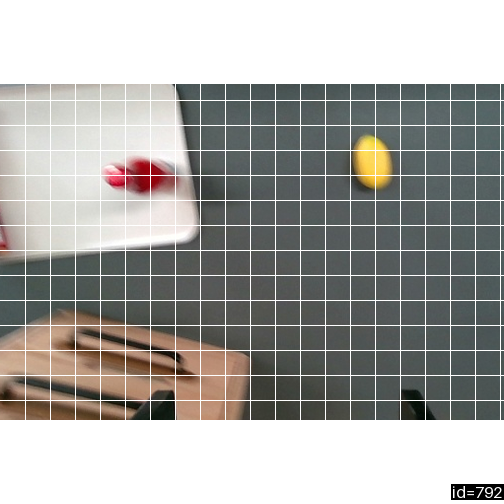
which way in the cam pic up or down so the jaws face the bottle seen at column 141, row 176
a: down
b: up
b: up
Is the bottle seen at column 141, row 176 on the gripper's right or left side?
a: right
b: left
b: left
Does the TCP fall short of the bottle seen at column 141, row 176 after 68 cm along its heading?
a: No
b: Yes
a: No
